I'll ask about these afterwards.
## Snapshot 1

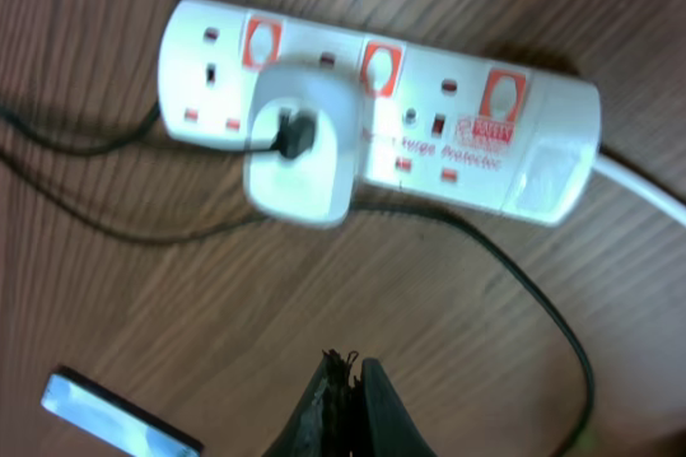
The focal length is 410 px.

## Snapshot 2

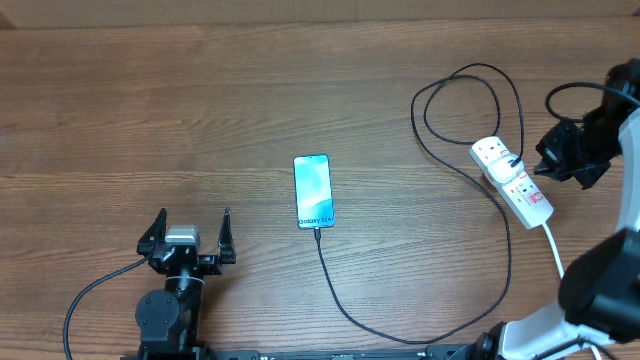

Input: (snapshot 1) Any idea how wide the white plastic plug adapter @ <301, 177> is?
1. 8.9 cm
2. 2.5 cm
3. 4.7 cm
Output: 3
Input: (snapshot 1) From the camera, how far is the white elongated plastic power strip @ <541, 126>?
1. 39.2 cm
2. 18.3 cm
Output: 2
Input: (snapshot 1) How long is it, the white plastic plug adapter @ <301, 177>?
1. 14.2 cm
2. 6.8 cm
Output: 2
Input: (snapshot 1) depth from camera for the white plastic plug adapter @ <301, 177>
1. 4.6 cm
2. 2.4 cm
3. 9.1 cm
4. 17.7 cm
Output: 4
